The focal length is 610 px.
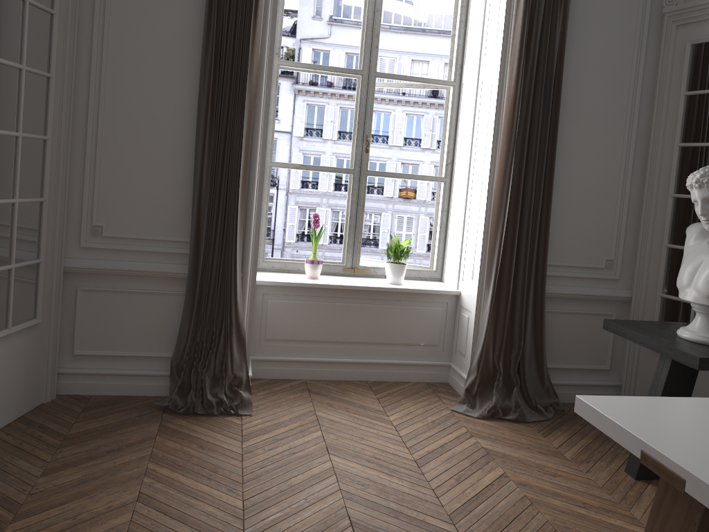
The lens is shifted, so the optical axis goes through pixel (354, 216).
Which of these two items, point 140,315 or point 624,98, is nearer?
point 140,315

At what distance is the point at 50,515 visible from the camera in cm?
242

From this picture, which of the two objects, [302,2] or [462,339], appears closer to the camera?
[462,339]

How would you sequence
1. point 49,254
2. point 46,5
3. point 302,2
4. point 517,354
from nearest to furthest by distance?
1. point 46,5
2. point 49,254
3. point 517,354
4. point 302,2

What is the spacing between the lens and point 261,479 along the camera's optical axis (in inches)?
112

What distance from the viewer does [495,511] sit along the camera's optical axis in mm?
2746

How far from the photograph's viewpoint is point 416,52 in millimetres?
7472

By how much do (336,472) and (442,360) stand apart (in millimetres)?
1690

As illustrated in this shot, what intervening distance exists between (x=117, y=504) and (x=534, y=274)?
281 cm

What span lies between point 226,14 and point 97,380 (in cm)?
232

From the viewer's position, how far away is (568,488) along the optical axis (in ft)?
9.92

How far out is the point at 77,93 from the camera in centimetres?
357

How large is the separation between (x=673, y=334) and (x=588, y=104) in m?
1.66

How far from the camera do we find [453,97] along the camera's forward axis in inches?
184

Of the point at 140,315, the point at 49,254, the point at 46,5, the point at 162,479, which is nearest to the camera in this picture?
the point at 162,479

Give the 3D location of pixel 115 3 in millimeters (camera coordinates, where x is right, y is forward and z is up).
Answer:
(-1392, 3573, 1244)

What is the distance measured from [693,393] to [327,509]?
255cm

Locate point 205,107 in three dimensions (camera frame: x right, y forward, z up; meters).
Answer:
(-0.88, 3.60, 0.64)

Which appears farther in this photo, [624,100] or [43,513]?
[624,100]

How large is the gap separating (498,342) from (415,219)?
12.0 ft

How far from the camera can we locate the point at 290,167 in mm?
4493

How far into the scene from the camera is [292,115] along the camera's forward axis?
7309mm

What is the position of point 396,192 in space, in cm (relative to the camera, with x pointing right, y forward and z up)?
(52, 757, 29)
